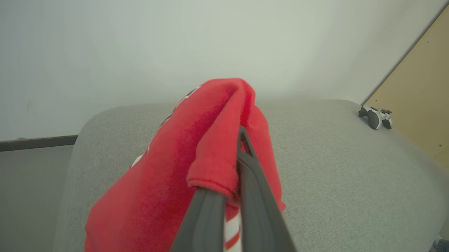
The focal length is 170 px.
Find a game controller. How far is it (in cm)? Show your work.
Position in the image: (375, 117)
Edge pixels: (358, 116), (391, 120)
Span in pixels = sqrt((391 - 358)^2 + (120 - 116)^2) = 33 px
Real span ≈ 11.5 cm
Distance = focal length * real span / span in pixels = 170 * 11.5 / 33 = 59.2 cm
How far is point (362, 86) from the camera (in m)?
0.89
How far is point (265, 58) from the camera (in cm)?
64.5
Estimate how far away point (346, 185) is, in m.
0.39
